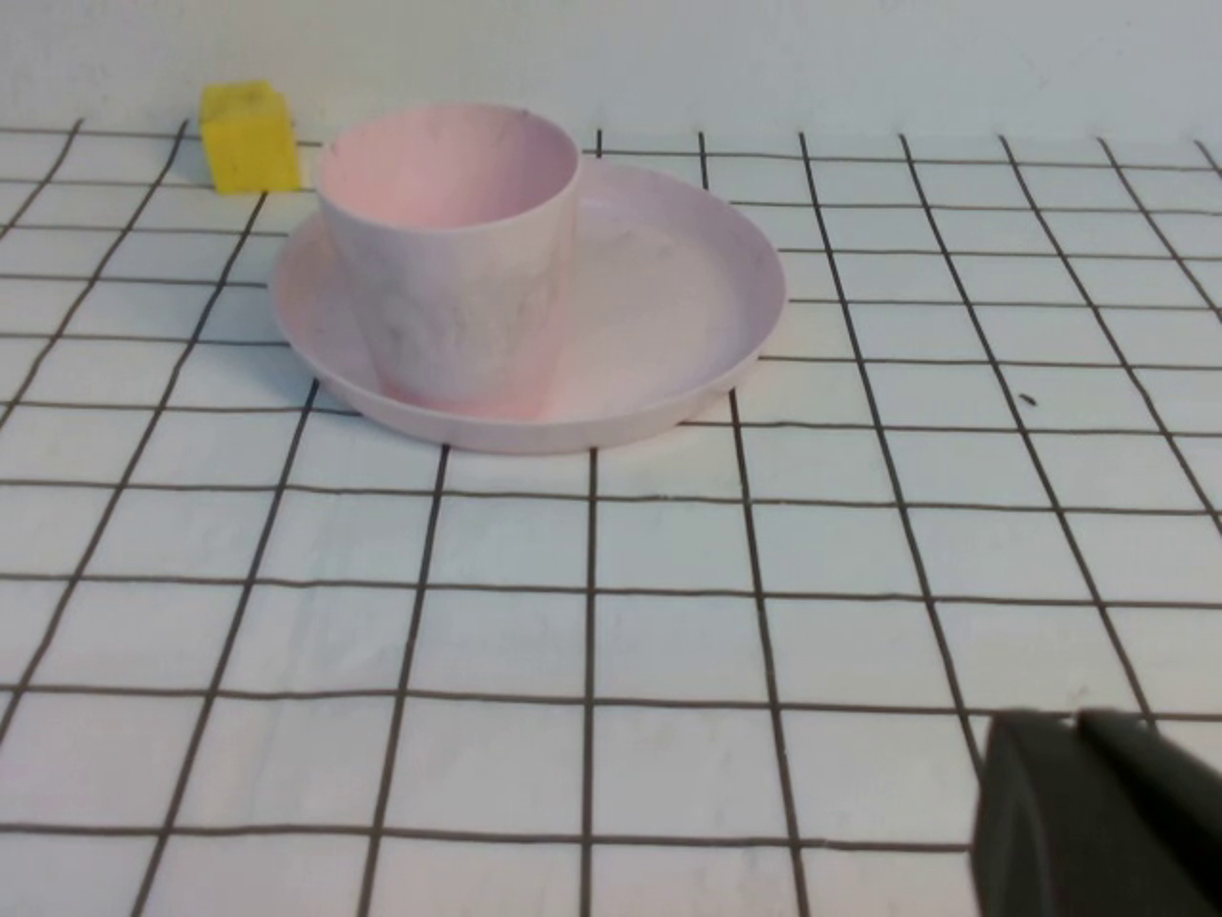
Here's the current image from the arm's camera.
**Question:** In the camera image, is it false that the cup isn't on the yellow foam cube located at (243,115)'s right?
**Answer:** Yes.

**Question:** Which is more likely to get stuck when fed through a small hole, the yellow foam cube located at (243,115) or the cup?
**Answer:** The cup.

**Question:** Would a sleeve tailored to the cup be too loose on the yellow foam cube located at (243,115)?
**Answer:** Yes.

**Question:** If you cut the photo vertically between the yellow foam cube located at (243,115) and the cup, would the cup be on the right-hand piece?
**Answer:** Yes.

